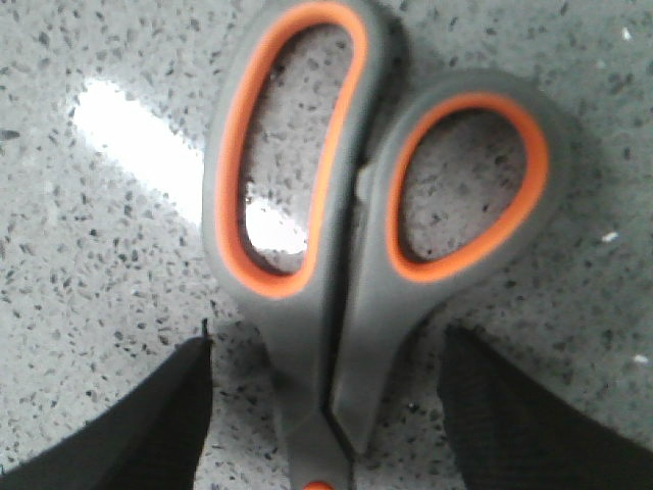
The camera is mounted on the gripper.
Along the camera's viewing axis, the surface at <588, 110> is 4.5 in out.
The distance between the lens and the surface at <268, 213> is 4.8 in.
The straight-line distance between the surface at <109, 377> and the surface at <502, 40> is 5.1 in.
